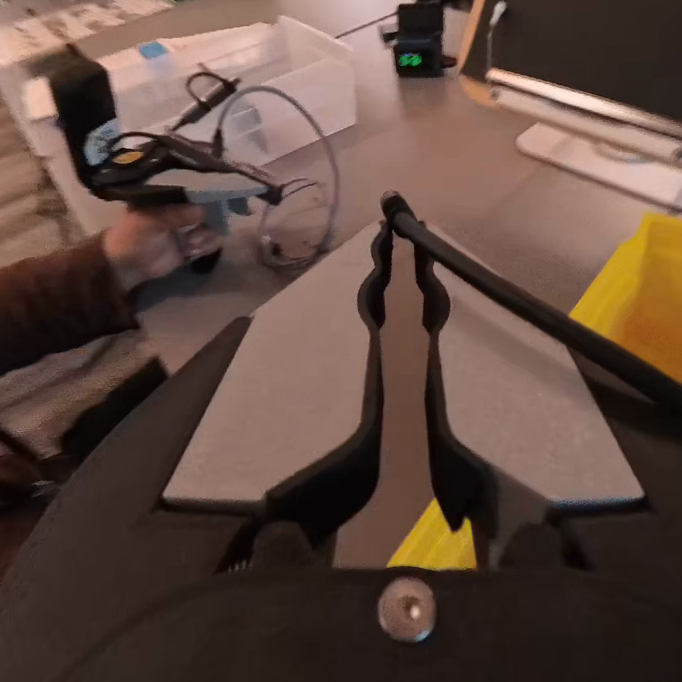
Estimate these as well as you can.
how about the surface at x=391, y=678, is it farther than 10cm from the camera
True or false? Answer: False
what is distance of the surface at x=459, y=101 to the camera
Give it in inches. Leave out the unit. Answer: 25.0
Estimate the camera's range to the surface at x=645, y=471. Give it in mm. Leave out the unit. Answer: 66
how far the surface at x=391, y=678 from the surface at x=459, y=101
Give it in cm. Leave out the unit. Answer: 71.3
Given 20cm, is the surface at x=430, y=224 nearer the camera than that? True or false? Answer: False
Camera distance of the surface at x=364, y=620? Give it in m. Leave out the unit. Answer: 0.054
